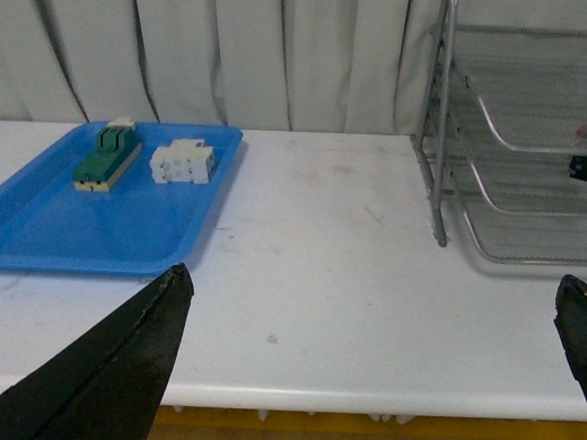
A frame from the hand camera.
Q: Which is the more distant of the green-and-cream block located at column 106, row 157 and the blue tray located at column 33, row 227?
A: the green-and-cream block
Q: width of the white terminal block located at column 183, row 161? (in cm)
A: 8.6 centimeters
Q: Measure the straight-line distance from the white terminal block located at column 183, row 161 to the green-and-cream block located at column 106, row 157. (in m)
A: 0.111 meters
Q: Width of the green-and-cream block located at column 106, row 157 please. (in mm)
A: 57 millimeters
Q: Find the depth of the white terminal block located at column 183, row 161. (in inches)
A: 23.7 inches
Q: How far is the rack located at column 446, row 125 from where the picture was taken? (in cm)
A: 51.9 centimeters
